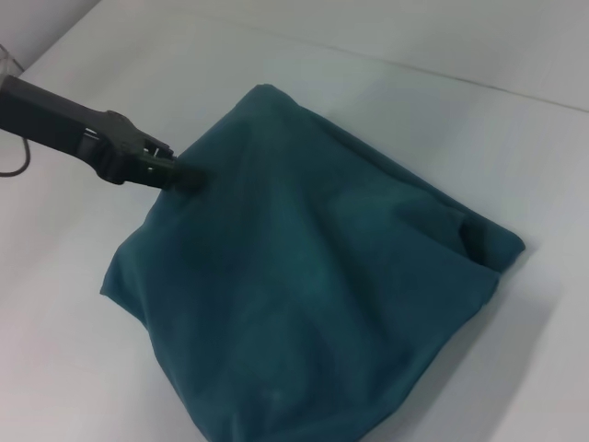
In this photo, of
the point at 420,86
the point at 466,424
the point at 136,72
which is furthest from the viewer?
the point at 136,72

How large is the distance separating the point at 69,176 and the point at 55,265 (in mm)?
117

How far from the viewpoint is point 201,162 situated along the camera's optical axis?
1.613 feet

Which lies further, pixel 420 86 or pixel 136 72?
pixel 136 72

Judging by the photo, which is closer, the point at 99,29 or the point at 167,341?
the point at 167,341

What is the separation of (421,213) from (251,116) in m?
0.188

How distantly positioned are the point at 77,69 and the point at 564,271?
63.7cm

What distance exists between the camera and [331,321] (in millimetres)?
382

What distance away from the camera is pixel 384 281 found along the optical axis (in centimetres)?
39.4

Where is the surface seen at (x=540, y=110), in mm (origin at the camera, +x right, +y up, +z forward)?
(189, 88, 442)

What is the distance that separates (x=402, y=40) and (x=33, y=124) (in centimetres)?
34.1

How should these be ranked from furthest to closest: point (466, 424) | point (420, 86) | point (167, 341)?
point (420, 86)
point (167, 341)
point (466, 424)

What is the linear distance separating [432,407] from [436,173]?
18.3 centimetres

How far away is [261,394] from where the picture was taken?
37.1cm

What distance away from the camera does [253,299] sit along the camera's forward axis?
1.362 feet

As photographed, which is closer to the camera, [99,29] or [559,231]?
[559,231]

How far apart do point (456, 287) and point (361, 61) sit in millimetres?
271

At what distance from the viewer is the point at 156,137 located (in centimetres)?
59.8

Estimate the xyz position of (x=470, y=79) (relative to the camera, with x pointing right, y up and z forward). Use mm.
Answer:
(148, 124, 486)

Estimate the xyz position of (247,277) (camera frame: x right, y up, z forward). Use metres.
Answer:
(-0.040, -0.042, 0.428)

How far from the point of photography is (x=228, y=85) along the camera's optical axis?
1.990ft

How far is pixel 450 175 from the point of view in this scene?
1.437 feet

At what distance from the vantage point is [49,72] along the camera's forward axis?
2.495 ft
